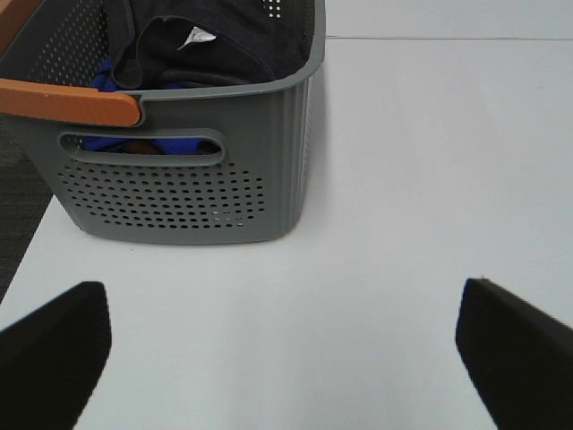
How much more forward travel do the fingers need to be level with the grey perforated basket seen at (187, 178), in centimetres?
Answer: 23.4 cm
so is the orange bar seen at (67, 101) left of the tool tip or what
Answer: yes
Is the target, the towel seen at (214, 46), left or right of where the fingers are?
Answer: left
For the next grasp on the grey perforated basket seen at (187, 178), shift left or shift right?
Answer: left
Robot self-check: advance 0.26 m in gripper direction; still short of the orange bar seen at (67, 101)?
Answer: no
